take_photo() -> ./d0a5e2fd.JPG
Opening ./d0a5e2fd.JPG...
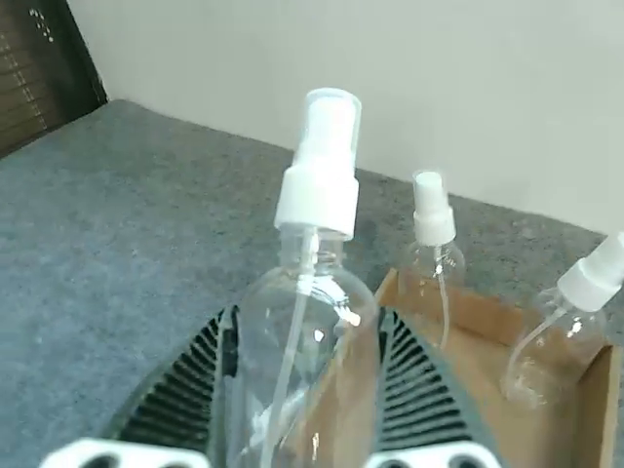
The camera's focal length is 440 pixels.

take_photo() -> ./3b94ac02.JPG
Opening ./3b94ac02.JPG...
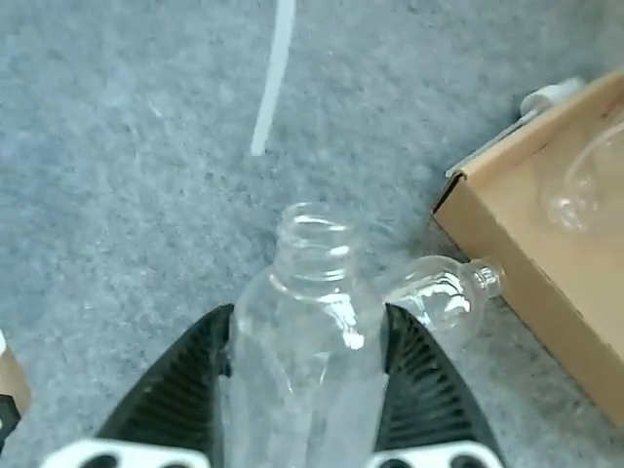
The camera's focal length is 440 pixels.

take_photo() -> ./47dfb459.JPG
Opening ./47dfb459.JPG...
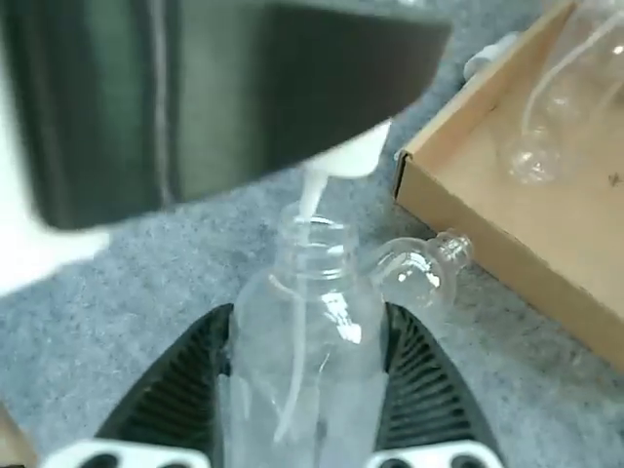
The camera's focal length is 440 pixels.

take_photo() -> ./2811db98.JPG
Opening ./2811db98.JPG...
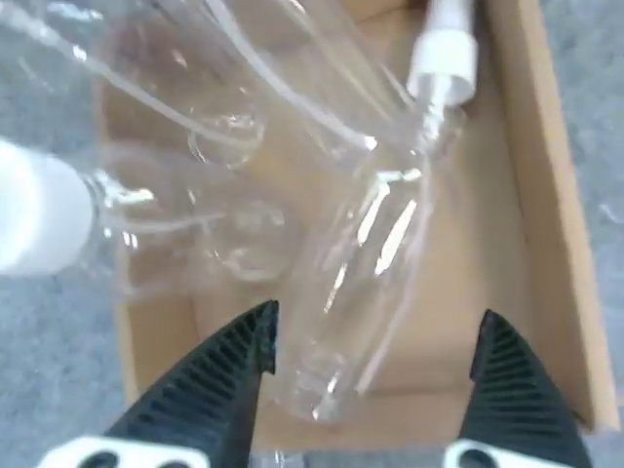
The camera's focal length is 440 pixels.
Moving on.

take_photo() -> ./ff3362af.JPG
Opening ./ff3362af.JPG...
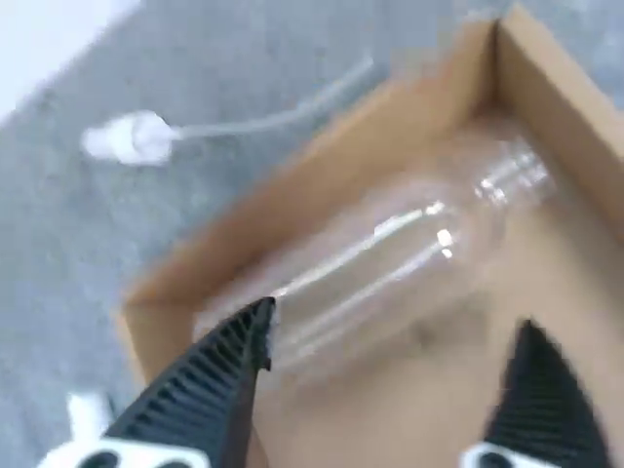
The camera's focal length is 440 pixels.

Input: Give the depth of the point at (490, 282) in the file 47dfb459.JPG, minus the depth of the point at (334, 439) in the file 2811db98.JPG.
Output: 0.076 m
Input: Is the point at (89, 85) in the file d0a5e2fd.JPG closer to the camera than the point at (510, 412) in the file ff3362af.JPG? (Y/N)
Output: N
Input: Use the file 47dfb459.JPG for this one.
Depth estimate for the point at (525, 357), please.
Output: 0.208 m
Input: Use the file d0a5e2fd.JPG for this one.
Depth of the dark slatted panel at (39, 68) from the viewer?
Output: 0.618 m
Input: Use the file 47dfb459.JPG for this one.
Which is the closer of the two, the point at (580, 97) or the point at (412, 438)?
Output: The point at (412, 438)
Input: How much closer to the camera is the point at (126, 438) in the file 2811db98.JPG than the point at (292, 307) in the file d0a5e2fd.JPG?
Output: 0.042 m
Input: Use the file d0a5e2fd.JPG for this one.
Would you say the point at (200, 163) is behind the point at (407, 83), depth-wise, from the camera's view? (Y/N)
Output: Y
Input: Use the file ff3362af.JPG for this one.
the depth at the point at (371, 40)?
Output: 0.191 m
